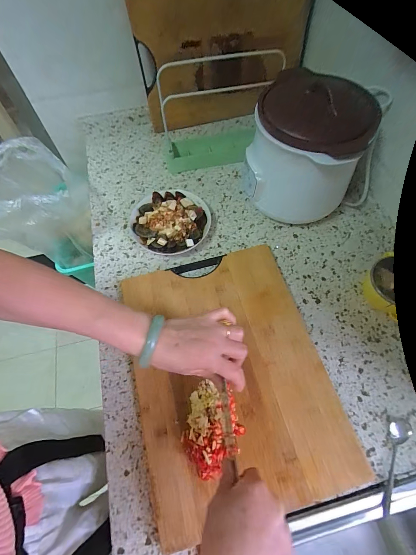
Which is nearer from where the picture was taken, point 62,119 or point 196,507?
point 196,507

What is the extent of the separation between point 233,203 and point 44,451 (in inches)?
21.67

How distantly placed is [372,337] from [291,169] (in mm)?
321

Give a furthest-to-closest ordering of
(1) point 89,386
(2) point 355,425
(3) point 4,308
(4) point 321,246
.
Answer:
1. (1) point 89,386
2. (4) point 321,246
3. (2) point 355,425
4. (3) point 4,308

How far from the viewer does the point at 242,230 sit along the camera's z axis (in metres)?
0.593

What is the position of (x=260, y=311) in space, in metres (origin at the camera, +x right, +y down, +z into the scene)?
(0.090, 0.059, 0.477)

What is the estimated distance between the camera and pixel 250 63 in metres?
0.575

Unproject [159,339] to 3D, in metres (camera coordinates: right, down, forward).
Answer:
(-0.058, 0.074, 0.330)

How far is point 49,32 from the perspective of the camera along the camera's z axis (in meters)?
0.717

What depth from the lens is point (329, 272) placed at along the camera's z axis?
540 millimetres

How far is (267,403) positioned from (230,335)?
14.9 cm

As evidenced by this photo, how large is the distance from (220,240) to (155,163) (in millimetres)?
283

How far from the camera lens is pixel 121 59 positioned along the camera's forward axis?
0.682m

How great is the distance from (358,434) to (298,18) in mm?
895

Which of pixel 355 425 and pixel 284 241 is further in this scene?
pixel 284 241

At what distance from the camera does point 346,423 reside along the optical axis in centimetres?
39.6

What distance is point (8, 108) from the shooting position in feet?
5.597

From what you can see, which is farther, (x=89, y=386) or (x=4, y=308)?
(x=89, y=386)

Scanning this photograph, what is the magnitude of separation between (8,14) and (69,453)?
3.331 feet

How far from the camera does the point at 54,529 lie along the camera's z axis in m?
0.297

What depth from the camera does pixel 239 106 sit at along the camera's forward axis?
692mm

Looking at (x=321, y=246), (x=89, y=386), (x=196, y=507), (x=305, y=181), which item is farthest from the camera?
(x=89, y=386)

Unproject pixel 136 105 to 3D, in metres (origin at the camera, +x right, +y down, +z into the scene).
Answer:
(-0.185, -0.446, 0.716)
